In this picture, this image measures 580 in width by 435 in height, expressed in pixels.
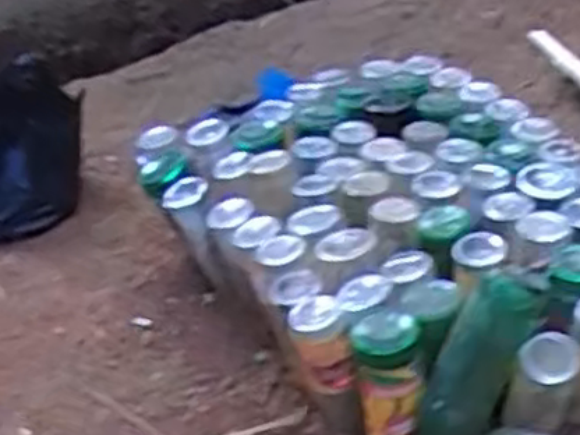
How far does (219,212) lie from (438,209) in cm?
28.3

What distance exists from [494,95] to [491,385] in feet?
1.822

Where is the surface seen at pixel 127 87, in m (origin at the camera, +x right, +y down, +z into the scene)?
(-0.368, -0.295, 2.168)

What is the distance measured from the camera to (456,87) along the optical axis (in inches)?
56.21

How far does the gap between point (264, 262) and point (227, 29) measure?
1.291 m

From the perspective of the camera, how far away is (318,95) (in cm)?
147.7

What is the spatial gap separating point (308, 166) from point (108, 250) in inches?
17.17

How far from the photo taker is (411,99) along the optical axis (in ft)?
4.614

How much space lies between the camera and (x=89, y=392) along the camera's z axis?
1.269m

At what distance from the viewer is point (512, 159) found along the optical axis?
1230 millimetres

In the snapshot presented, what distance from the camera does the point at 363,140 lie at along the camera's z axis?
4.290 ft

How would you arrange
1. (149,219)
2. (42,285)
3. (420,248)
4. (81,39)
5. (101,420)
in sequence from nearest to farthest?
1. (420,248)
2. (101,420)
3. (42,285)
4. (149,219)
5. (81,39)

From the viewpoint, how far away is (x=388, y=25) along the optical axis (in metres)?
2.219

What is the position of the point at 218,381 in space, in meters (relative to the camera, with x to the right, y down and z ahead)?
(-0.093, 0.211, 1.219)

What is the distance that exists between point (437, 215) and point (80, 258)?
2.261 ft

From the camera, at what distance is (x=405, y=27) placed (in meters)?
2.189

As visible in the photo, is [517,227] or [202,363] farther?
[202,363]

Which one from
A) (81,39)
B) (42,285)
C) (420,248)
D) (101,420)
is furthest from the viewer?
(81,39)

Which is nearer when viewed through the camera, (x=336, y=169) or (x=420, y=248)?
(x=420, y=248)

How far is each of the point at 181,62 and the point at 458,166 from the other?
3.653 feet

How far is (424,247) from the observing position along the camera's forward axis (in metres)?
1.117

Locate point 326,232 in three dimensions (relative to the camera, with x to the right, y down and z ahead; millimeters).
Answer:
(44, 18, 1135)

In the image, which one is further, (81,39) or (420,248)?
(81,39)
